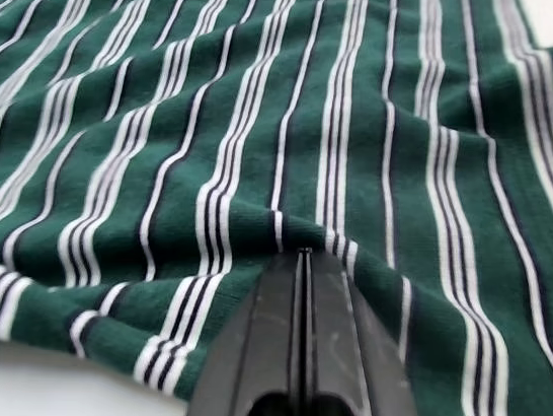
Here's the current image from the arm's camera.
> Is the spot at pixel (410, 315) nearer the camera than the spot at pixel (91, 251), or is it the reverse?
the spot at pixel (410, 315)
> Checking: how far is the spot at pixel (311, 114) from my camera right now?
about 4.5 inches
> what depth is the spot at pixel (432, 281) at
about 3.4 inches
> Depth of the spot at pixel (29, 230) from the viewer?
about 4.7 inches
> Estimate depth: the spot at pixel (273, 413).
about 1.9 inches
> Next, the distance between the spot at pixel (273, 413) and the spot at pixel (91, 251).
about 3.6 inches
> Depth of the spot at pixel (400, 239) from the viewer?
about 3.6 inches
